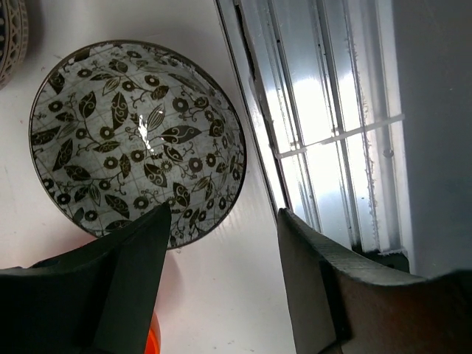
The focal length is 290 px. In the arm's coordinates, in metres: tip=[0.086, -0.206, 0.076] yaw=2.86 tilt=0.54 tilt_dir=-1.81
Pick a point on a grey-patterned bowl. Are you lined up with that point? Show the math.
Grey-patterned bowl: pixel (135, 130)
Going straight down, the gripper lands at: (225, 199)
Gap right in the image: about -0.063 m
Gap up in the image: about 0.032 m
Image right, in the arm's axes = (cos(yaw), sin(yaw)) = (cos(2.86), sin(2.86)) = (-0.961, 0.278)
Image up, in the arm's axes = (-sin(yaw), cos(yaw)) = (-0.278, -0.961)
Move = gap right * image right + gap up * image up = -0.063 * (-0.961, 0.278) + 0.032 * (-0.278, -0.961) = (0.052, -0.048) m
New position = tip + move = (0.086, -0.206) + (0.052, -0.048) = (0.138, -0.254) m
Distance to move = sqrt(0.052^2 + (-0.048)^2) = 0.071 m
Lined up (within 0.02 m)? 0.071 >= 0.02, so no
